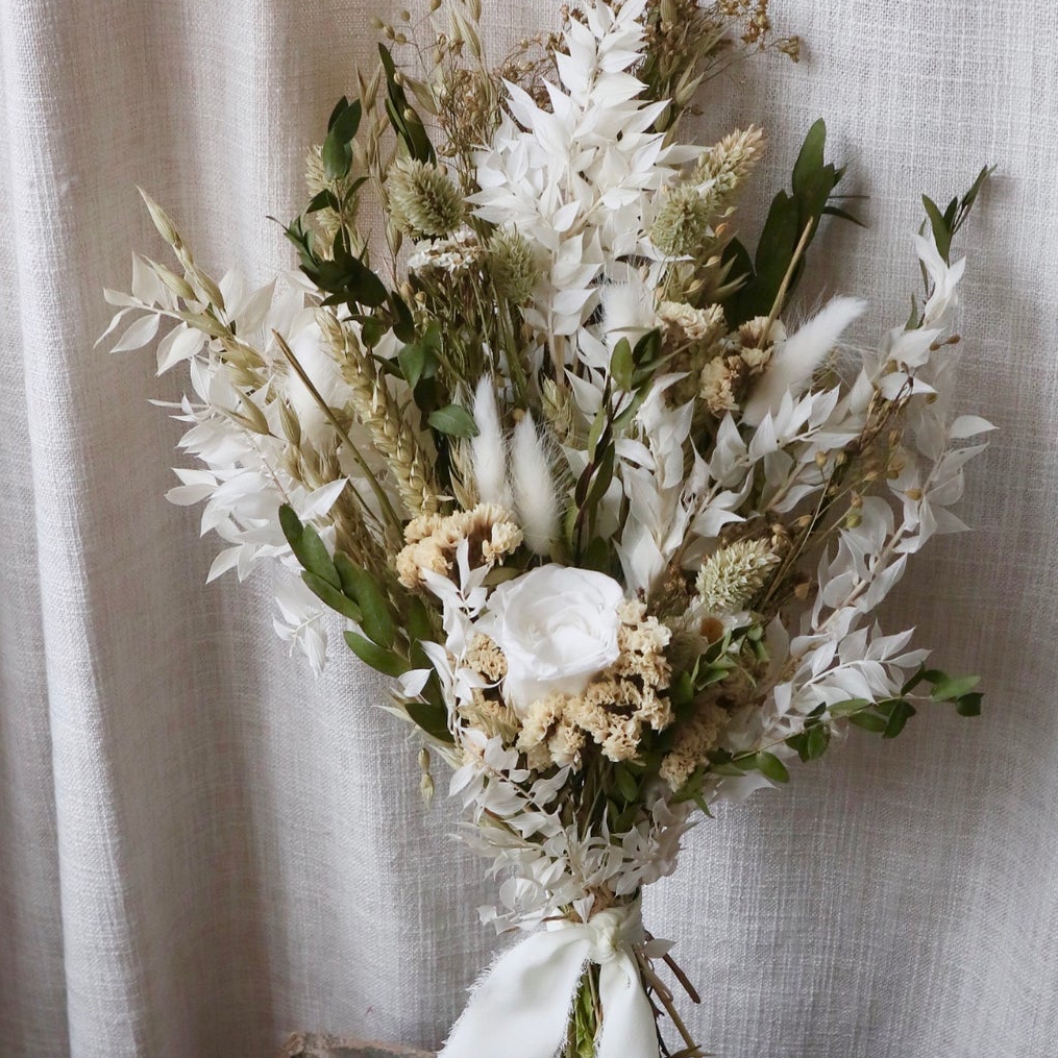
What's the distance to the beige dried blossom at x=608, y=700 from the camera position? roughly 86.9 cm
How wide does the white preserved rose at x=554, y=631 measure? roughly 5.0 cm
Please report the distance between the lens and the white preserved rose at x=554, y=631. roughly 87.3 cm
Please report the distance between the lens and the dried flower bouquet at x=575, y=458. roughly 92.9 cm
